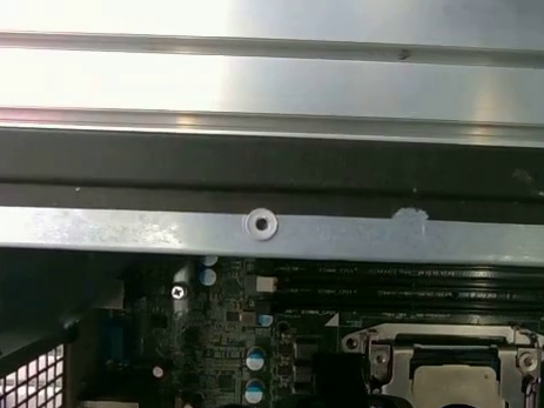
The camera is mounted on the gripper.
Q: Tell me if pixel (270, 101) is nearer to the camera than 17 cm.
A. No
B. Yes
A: A.
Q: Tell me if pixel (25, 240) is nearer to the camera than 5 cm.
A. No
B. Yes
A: A.
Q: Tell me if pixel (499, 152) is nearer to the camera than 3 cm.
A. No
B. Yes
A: A.
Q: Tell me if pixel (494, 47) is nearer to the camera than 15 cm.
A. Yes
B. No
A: B.
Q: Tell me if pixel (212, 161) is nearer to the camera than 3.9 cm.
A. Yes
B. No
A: B.
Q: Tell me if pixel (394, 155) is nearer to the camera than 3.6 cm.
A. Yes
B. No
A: B.
